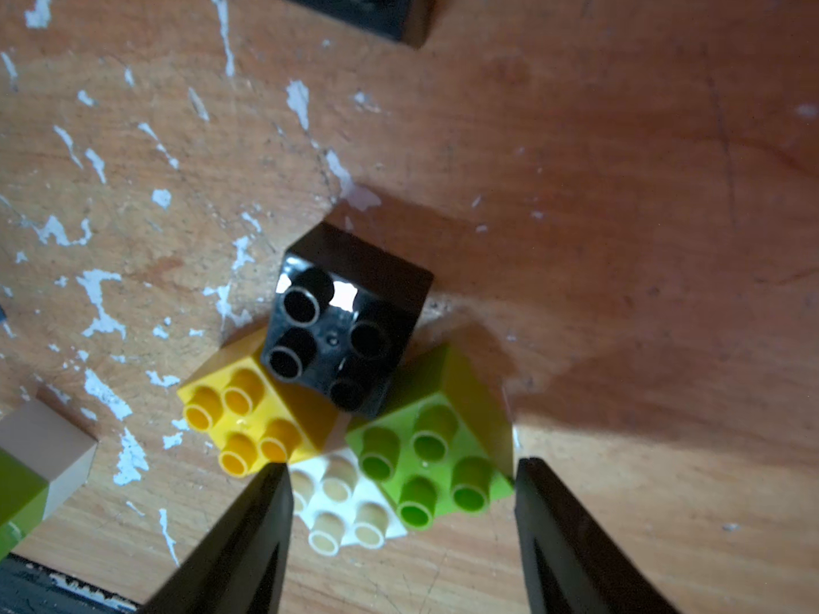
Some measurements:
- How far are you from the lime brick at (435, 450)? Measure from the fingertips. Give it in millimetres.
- 11 millimetres
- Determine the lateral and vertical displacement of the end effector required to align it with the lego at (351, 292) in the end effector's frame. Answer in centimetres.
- Left by 1.2 centimetres, up by 4.4 centimetres
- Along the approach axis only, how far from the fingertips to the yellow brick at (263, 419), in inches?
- 0.5 inches
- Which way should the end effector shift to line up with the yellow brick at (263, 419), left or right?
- Left
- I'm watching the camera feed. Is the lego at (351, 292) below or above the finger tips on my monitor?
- Above
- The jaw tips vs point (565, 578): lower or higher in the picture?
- Higher
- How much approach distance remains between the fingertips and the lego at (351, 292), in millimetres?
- 11 millimetres
